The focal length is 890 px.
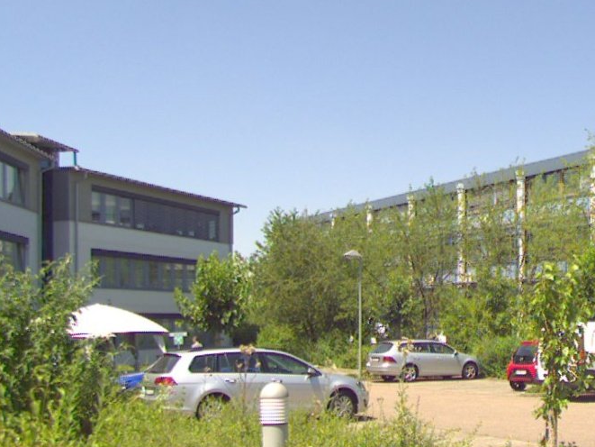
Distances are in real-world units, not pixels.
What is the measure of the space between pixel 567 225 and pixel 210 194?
23910mm

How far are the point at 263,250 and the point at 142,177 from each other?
298 inches

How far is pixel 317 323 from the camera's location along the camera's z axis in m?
51.5

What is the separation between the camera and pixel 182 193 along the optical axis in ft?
182

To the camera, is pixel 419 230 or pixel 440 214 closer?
pixel 419 230

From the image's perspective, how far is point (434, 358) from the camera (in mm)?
31322

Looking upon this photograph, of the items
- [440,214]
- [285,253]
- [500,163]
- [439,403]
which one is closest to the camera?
[439,403]

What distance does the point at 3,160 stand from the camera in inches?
1581

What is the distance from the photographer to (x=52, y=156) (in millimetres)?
43821

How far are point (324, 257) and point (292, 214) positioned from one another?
9.44 feet

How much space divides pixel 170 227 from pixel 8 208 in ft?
48.8

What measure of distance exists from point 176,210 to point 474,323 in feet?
79.0

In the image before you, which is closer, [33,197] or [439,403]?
[439,403]

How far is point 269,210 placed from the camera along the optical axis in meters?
49.1

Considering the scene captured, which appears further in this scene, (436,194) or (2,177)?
(436,194)

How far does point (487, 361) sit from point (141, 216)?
2547 cm

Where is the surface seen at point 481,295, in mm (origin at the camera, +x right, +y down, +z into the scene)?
(7591, 2798, 35970)

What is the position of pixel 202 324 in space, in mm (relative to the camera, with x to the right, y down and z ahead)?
(-1947, 2078, 19202)

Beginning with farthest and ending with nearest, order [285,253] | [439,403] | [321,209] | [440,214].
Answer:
[321,209] → [285,253] → [440,214] → [439,403]

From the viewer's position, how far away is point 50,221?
4687 centimetres

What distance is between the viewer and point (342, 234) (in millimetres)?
44604

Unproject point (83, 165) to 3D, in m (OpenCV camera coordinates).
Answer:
(-10.43, -2.66, 46.82)

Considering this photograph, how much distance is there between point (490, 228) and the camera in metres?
42.6
